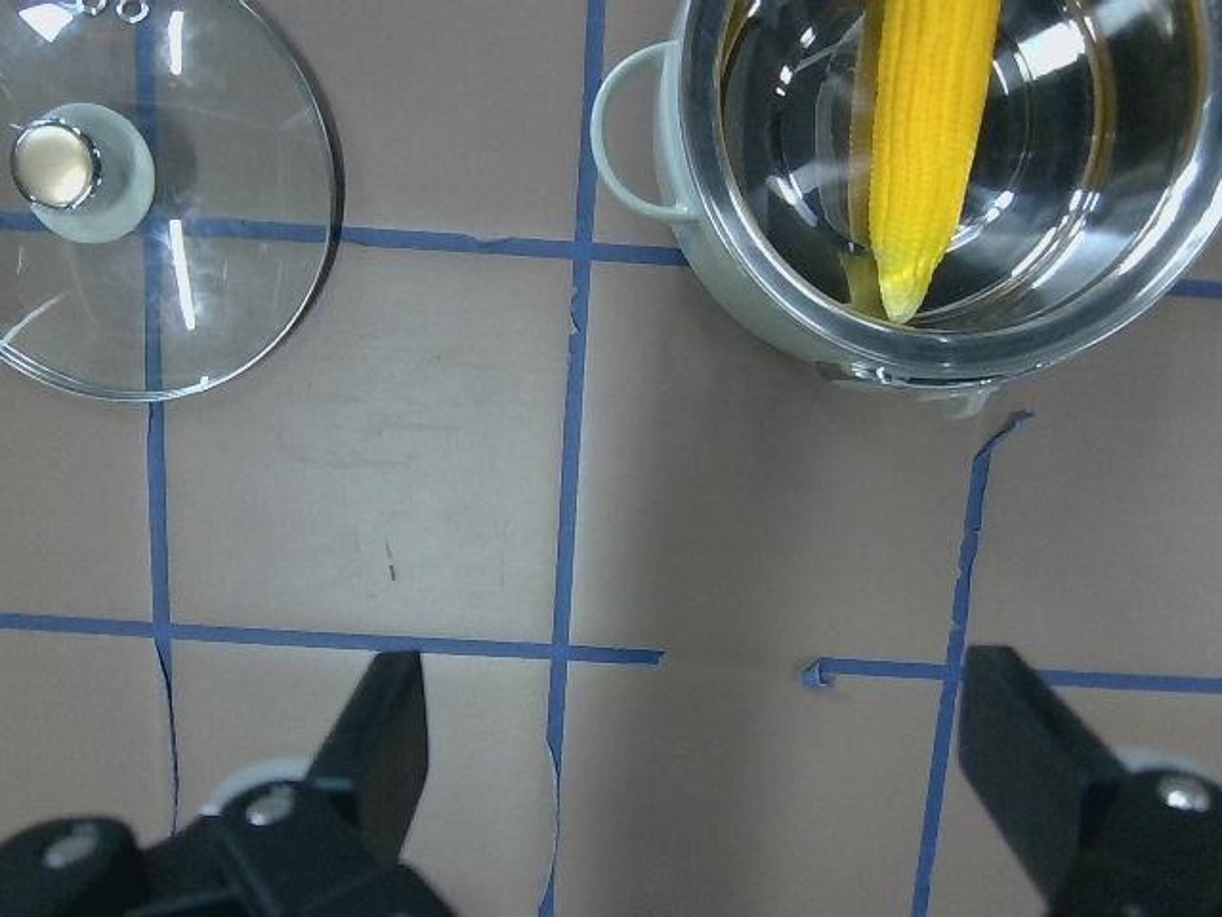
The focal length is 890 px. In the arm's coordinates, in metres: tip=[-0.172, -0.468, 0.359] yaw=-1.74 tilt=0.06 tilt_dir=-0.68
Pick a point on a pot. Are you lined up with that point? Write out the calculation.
Pot: pixel (1093, 205)
Spot straight below the gripper: (641, 428)
Gap right in the picture ≈ 0.220 m
Gap up in the picture ≈ 0.115 m
Picture right, in the arm's axes = (cos(yaw), sin(yaw)) = (cos(-1.74), sin(-1.74)) = (-0.168, -0.986)
Picture up, in the arm's axes = (-sin(yaw), cos(yaw)) = (0.986, -0.168)
Move = gap right · picture right + gap up · picture up = 0.220 · (-0.168, -0.986) + 0.115 · (0.986, -0.168) = (0.076, -0.236) m
Goal = tip + move = (-0.172, -0.468) + (0.076, -0.236) = (-0.096, -0.704) m
Length of the move = √(0.076² + (-0.236)²) = 0.248 m
Lined up (within 0.02 m)? 0.248 ≥ 0.02, so no
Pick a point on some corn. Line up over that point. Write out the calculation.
Corn: pixel (936, 52)
Spot straight below the gripper: (641, 428)
Gap right in the picture ≈ 0.135 m
Gap up in the picture ≈ 0.181 m
Picture right, in the arm's axes = (cos(yaw), sin(yaw)) = (cos(-1.74), sin(-1.74)) = (-0.168, -0.986)
Picture up, in the arm's axes = (-sin(yaw), cos(yaw)) = (0.986, -0.168)
Move = gap right · picture right + gap up · picture up = 0.135 · (-0.168, -0.986) + 0.181 · (0.986, -0.168) = (0.156, -0.164) m
Goal = tip + move = (-0.172, -0.468) + (0.156, -0.164) = (-0.016, -0.632) m
Length of the move = √(0.156² + (-0.164)²) = 0.226 m
Lined up before moving (within 0.02 m)? 0.226 ≥ 0.02, so no
